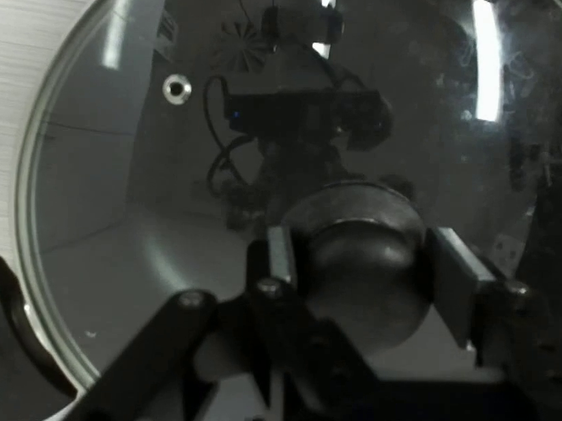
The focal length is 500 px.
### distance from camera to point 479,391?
It's roughly 9.6 cm from the lens.

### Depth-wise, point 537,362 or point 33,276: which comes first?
That would be point 537,362.

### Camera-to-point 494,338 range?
Around 11.6 cm.

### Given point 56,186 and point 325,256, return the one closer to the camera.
Point 325,256 is nearer.

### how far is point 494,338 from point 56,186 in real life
I get 17.0 cm.

